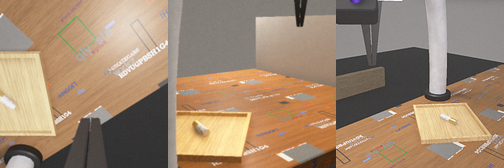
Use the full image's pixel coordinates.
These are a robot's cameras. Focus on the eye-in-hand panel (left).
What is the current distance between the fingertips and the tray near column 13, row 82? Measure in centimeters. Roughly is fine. ~26 cm
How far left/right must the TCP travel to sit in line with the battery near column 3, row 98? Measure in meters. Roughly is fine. 0.18 m to the left
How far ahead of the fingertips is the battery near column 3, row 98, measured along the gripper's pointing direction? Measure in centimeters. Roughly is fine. ~17 cm
